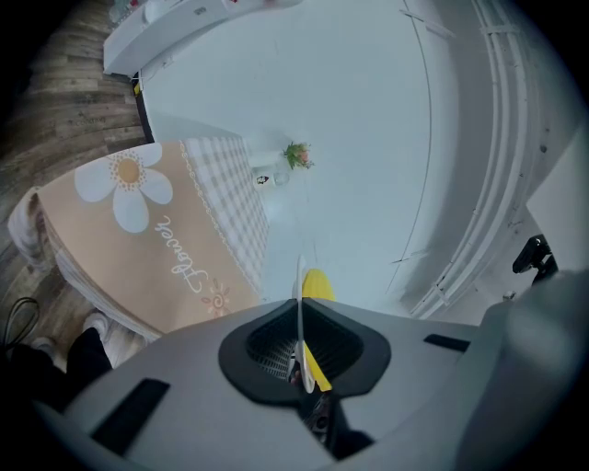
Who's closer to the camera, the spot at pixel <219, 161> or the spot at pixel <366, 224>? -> spot at pixel <219, 161>
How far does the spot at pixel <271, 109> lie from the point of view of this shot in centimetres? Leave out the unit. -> 61.7
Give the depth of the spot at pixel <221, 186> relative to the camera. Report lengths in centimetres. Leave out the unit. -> 40.7
